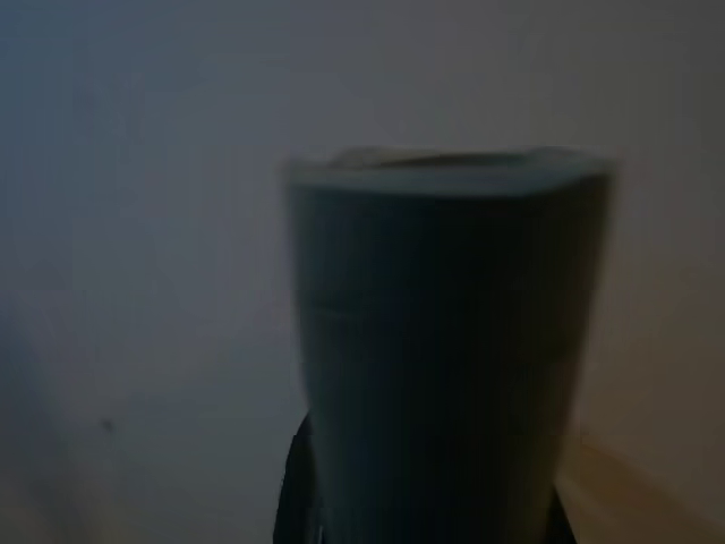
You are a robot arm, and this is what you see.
- Is it more than 30 mm from the camera to pixel (301, 441)? Yes or no?
- yes
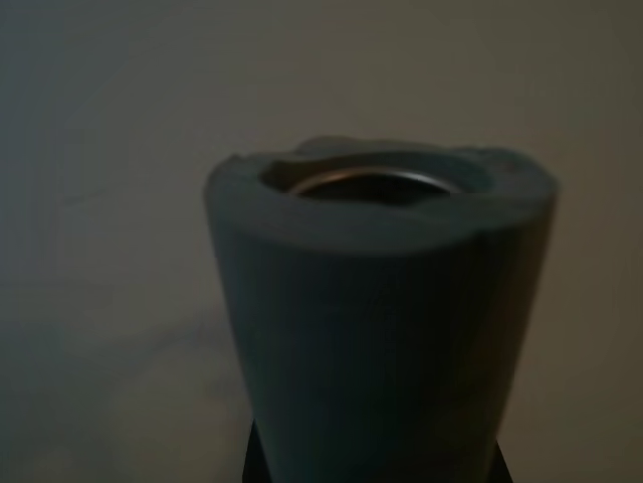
- Is it more than 68 mm from the camera to pixel (346, 333)? Yes or no?
- yes
